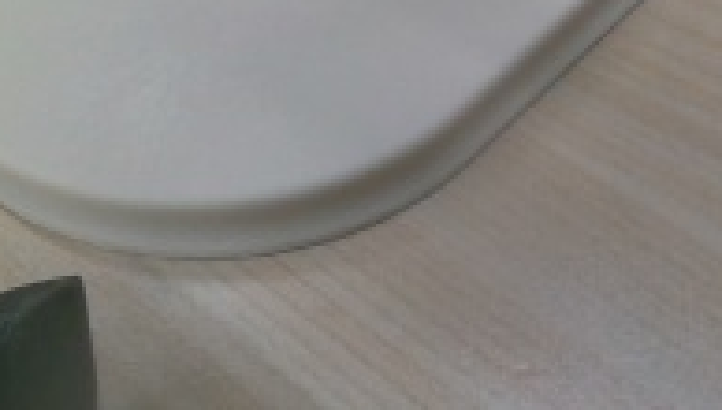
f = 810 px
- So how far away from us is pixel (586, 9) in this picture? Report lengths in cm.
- That's 12.3 cm.
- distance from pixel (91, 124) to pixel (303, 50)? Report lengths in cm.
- I get 3.1 cm.
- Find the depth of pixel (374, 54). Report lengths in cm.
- Estimated at 11.8 cm.
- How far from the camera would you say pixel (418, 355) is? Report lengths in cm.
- Depth: 10.5 cm.
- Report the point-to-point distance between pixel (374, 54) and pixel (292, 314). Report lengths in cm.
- Approximately 3.9 cm.
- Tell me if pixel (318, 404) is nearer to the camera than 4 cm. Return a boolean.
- false
